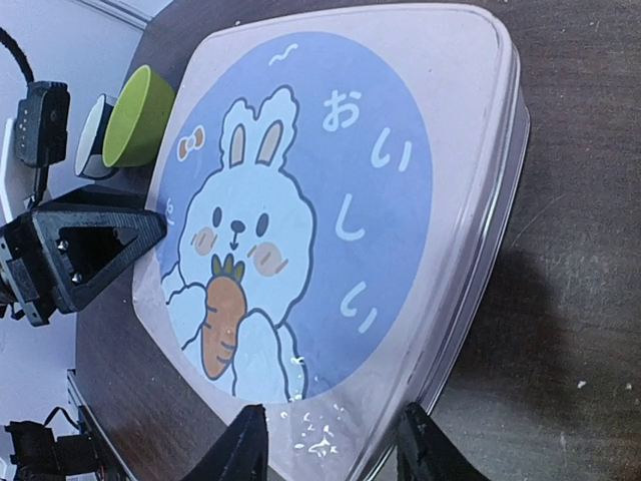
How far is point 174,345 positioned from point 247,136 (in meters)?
0.11

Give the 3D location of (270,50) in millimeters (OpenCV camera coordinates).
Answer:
(-25, -86, 138)

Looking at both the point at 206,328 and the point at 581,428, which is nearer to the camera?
the point at 581,428

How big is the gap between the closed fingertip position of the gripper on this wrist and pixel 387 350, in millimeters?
28

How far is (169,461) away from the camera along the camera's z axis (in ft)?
0.84

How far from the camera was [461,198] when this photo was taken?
85 mm

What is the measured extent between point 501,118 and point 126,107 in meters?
0.39

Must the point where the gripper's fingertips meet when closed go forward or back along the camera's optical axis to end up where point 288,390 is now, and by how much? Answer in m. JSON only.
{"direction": "forward", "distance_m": 0.021}

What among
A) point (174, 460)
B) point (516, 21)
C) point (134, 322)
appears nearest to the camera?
point (516, 21)

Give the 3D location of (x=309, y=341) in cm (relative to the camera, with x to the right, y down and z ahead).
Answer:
(-0.5, 3.4, 11.0)

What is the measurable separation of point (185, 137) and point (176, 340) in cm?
11.1

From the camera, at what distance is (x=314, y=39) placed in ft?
0.40

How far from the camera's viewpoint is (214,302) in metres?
0.14

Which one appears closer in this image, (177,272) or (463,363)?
(463,363)

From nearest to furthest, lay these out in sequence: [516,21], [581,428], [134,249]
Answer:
[581,428] < [516,21] < [134,249]

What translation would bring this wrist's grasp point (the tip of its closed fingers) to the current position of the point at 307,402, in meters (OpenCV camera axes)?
(-0.008, 0.002, 0.015)

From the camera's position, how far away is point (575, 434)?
0.315ft

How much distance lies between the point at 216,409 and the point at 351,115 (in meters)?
0.14

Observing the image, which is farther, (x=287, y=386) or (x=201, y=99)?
(x=201, y=99)

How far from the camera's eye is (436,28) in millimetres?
93

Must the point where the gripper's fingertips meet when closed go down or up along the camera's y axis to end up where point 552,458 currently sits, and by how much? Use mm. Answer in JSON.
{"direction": "down", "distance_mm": 37}

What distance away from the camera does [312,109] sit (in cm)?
12.1

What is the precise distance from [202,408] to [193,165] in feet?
0.60

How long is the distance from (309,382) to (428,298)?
5.0 cm

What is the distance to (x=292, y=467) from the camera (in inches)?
4.20

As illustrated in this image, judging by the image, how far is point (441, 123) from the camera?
91 millimetres

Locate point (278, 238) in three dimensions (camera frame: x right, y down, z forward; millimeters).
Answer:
(-17, 0, 125)
